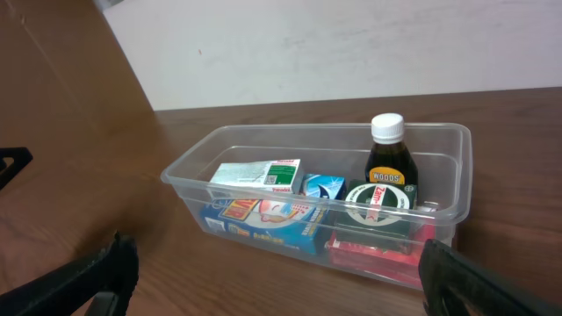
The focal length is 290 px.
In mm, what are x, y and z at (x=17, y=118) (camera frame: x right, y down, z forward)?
(-707, -105, 763)

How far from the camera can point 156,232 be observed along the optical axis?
41.5 cm

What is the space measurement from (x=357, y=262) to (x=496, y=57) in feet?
1.440

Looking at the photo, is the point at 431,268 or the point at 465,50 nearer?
the point at 431,268

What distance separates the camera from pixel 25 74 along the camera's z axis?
2.504ft

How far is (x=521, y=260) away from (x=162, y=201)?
475 millimetres

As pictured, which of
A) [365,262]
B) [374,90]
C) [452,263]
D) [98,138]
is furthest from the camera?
[98,138]

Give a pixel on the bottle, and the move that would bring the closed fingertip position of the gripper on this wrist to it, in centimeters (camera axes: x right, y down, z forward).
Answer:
(389, 162), offset (11.1, -2.9, 18.9)

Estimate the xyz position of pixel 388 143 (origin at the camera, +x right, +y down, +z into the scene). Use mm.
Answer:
(107, -13, 277)

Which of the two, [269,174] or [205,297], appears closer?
[205,297]

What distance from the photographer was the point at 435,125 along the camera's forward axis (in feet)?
0.899

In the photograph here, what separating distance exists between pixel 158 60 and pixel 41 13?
0.307 meters

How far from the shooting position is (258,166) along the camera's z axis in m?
0.366

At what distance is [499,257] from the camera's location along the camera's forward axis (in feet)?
0.809

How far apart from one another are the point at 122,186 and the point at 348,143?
474 millimetres

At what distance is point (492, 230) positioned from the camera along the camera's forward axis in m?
0.270

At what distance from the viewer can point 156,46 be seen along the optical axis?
2.844 feet

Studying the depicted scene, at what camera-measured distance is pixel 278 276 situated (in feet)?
0.963
